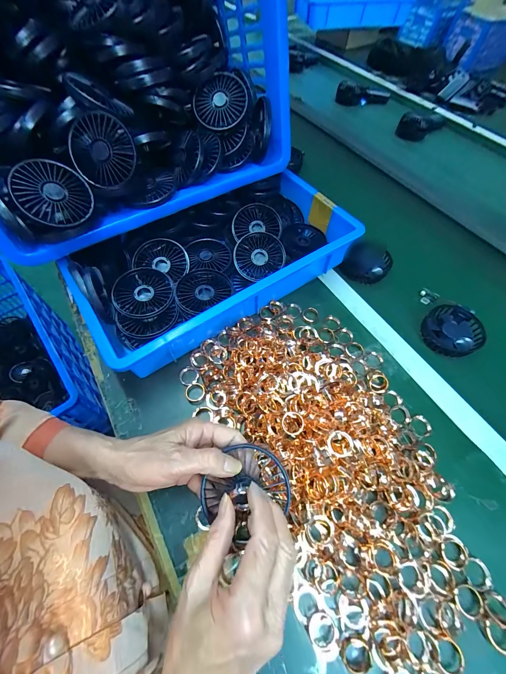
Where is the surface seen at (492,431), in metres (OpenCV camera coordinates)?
(0.328, 0.130, 0.375)

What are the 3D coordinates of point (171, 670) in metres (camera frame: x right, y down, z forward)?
(-0.054, 0.222, 0.182)

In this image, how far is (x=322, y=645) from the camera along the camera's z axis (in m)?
0.266

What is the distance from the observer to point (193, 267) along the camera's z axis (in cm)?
44.4

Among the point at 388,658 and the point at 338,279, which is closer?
the point at 388,658

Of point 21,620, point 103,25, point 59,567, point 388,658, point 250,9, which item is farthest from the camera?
point 250,9

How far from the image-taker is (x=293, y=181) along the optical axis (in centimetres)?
51.2

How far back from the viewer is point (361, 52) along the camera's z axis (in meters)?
1.232

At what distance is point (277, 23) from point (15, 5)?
33.1cm

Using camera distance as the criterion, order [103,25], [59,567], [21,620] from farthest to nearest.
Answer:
1. [103,25]
2. [59,567]
3. [21,620]

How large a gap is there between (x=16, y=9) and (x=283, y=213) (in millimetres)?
436

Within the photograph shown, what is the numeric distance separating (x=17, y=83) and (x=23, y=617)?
546 mm

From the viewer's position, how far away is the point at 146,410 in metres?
0.381

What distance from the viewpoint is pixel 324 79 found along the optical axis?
1.051 m

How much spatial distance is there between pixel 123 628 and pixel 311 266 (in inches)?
17.17

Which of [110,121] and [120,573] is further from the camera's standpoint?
[110,121]

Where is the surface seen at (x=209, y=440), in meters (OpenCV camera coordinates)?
(-0.045, 0.108, 0.284)

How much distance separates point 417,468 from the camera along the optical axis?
1.070 ft

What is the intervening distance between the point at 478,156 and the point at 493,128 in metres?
0.185

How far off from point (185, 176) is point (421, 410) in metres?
0.498

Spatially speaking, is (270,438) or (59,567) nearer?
(59,567)

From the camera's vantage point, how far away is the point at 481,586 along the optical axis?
0.934ft

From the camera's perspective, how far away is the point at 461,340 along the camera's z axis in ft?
1.447
